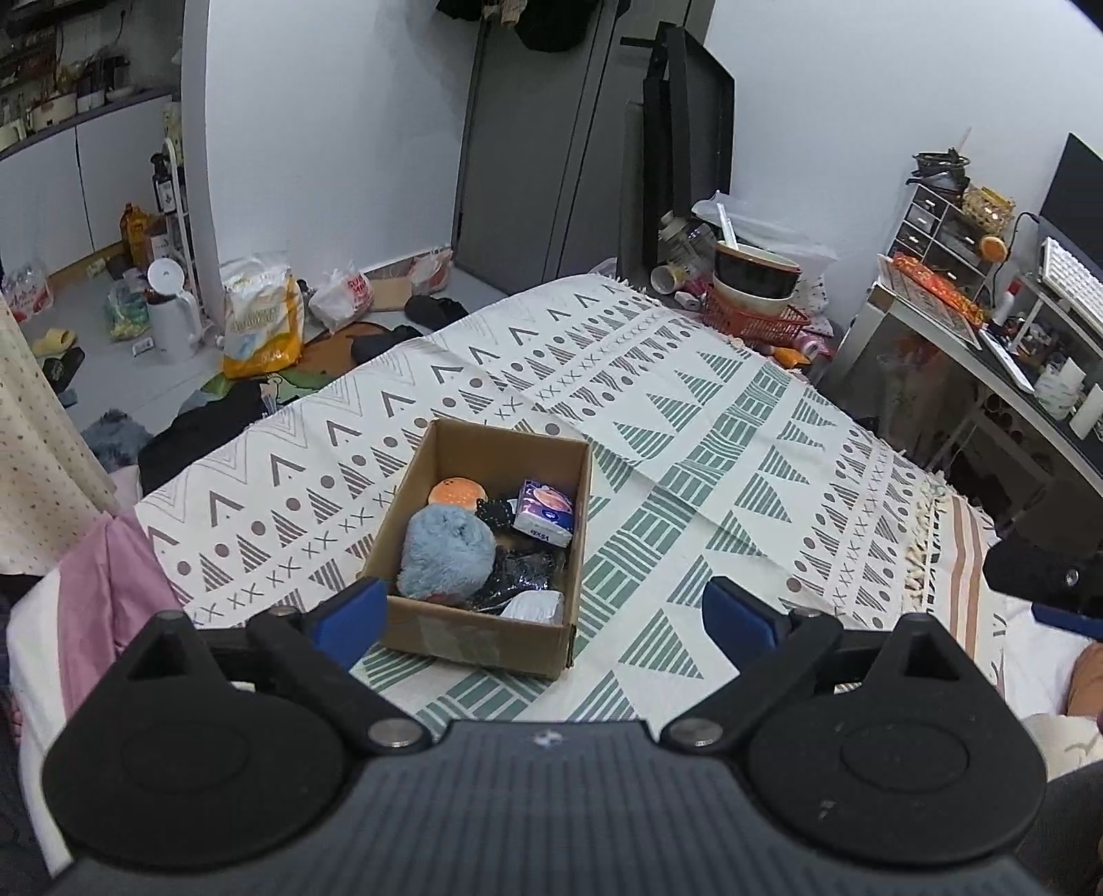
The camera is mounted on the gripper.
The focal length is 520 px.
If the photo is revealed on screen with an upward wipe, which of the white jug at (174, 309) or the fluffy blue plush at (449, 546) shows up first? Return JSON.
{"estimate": "the fluffy blue plush"}

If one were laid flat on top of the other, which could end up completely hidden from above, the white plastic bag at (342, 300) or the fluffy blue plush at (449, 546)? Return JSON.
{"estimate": "the fluffy blue plush"}

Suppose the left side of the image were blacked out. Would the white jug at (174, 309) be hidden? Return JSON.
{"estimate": "yes"}

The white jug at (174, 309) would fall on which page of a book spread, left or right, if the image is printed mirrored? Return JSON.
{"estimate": "right"}

